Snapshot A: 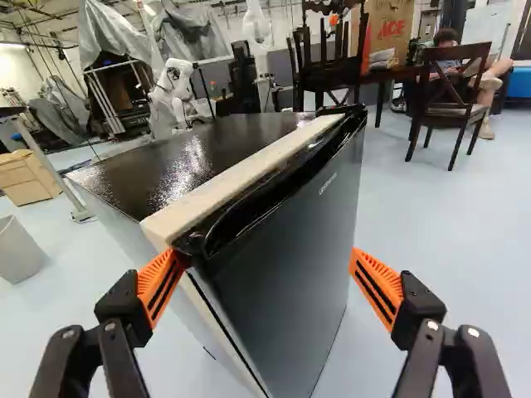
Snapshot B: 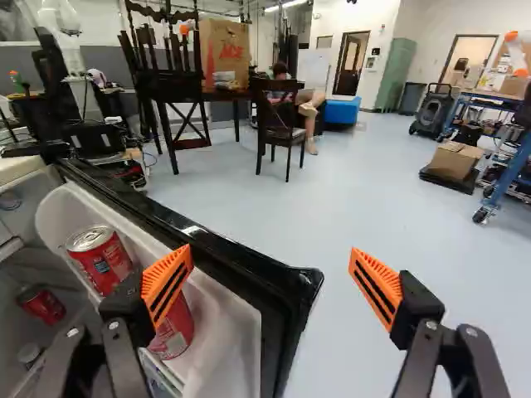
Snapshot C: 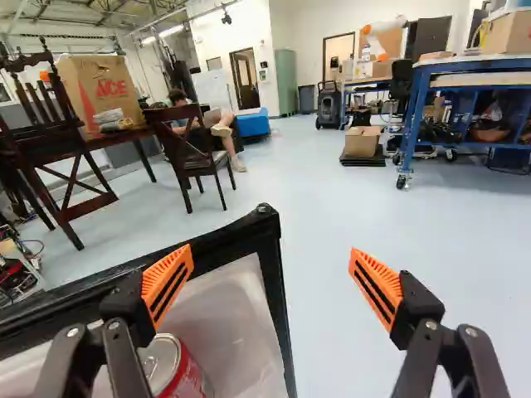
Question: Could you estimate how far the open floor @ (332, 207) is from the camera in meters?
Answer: approximately 1.68 meters

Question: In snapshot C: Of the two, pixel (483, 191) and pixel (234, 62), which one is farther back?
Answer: pixel (234, 62)

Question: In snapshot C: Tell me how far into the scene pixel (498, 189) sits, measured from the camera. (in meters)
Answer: approximately 1.66 meters

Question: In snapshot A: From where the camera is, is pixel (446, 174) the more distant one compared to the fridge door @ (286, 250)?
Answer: yes

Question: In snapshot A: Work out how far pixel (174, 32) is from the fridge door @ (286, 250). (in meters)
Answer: approximately 4.09 meters

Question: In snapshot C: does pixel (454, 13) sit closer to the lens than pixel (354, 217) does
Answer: no

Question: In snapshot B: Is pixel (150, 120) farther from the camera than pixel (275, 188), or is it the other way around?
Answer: pixel (150, 120)

